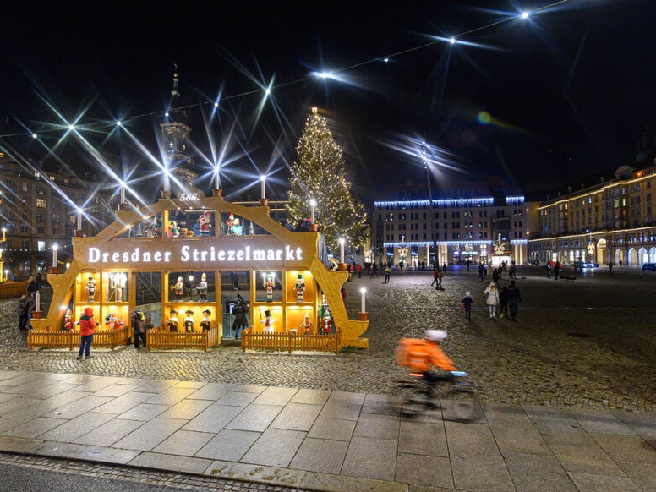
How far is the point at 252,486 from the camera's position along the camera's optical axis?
17.7 feet

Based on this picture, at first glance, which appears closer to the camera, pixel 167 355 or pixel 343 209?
pixel 167 355

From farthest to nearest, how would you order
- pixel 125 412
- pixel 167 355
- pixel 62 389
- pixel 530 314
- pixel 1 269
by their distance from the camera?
pixel 1 269
pixel 530 314
pixel 167 355
pixel 62 389
pixel 125 412

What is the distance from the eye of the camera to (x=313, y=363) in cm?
1171

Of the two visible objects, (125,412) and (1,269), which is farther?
(1,269)

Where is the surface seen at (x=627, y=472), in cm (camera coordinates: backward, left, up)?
(-562, -421, -320)

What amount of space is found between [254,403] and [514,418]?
16.9 ft

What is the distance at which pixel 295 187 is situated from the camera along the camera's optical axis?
37.2 meters

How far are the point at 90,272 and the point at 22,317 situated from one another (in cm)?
539

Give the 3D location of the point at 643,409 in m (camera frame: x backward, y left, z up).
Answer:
(-7.96, -6.27, -3.25)

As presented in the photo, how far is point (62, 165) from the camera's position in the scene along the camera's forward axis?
3103 inches

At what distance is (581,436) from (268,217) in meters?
10.5

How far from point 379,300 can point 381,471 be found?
2109 cm

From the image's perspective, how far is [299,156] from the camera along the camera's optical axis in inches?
1455

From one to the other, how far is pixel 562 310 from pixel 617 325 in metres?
4.57

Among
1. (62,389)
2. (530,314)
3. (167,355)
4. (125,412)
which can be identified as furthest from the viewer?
(530,314)

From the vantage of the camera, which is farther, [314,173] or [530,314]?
[314,173]

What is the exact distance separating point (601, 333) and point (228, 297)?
61.5 feet

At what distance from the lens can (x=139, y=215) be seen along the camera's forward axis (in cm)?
1429

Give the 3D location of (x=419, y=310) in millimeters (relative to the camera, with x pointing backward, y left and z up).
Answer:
(-21883, -5039, -3578)

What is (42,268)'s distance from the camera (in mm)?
68411

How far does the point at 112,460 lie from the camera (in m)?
5.99

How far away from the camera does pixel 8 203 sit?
66281 mm
